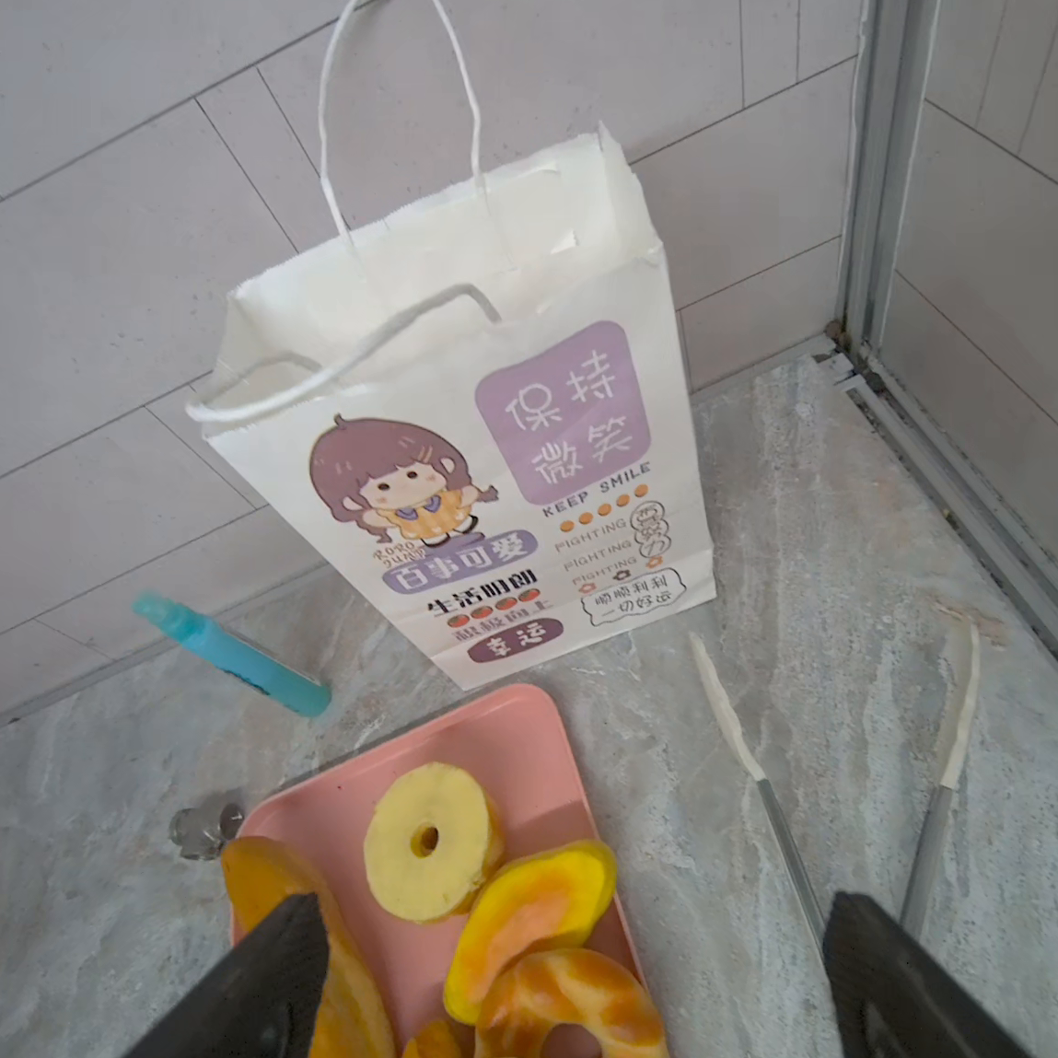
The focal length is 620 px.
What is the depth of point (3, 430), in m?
0.44
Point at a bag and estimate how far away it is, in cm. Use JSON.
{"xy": [446, 404], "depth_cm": 27.2}
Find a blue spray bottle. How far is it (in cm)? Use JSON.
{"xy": [175, 619], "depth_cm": 40.2}
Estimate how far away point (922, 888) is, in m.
0.35
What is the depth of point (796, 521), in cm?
47.8
